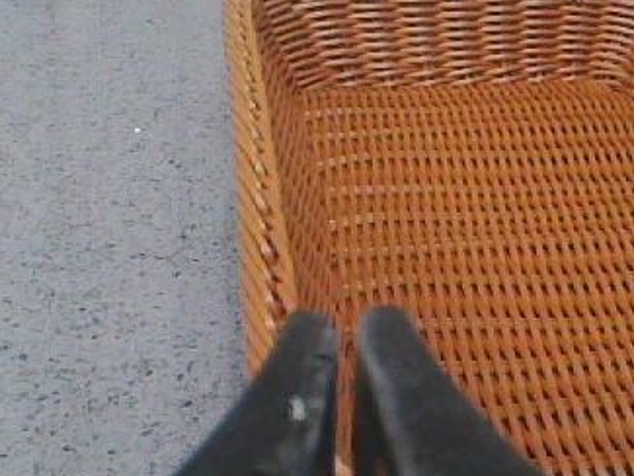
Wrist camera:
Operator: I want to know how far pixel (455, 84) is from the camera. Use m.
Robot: It's about 0.481m away.
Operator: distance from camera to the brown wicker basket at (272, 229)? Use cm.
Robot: It's 28.8cm away.
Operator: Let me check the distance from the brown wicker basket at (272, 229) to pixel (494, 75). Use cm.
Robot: ~23.6cm
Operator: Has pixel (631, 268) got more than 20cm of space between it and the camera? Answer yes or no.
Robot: Yes.
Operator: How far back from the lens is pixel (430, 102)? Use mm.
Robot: Roughly 463mm from the viewpoint.
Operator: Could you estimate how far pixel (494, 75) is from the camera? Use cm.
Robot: Roughly 48.4cm from the viewpoint.
